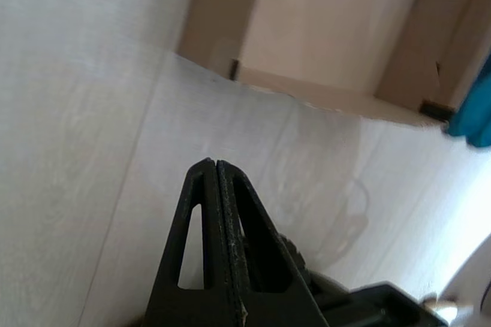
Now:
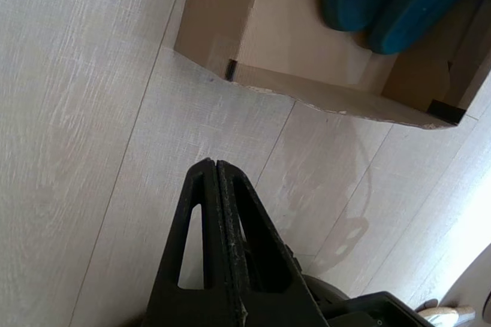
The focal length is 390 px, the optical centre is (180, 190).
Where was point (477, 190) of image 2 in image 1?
[471, 185]
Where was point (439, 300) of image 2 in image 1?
[438, 294]
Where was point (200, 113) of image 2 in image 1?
[204, 113]
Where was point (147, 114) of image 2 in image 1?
[153, 114]
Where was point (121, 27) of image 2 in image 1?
[128, 31]
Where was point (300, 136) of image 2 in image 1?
[299, 134]
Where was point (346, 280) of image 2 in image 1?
[347, 276]
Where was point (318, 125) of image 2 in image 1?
[316, 123]
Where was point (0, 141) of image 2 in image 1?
[13, 142]
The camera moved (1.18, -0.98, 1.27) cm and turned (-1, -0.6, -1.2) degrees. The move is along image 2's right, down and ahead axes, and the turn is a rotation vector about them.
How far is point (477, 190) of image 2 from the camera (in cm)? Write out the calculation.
Same point in image 1: (471, 185)
Lens distortion: small
Without the rotation = (471, 185) rotated by (1, 0.6, 1.2) degrees = (478, 184)
Disparity in y = 184 - 190 = -6 px, too small to triangulate
Estimated depth ≈ 73.3 cm
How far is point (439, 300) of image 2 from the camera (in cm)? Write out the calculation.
Same point in image 1: (438, 294)
Lens distortion: small
Without the rotation = (438, 294) rotated by (1, 0.6, 1.2) degrees = (441, 293)
Disparity in y = 293 - 300 = -7 px, too small to triangulate
Estimated depth ≈ 92.8 cm
